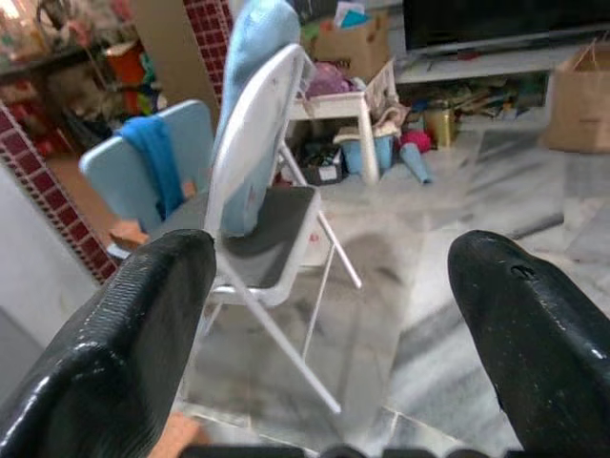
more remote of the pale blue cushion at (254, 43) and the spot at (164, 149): The spot at (164, 149).
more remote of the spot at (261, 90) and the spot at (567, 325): The spot at (261, 90).
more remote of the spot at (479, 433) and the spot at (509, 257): The spot at (479, 433).
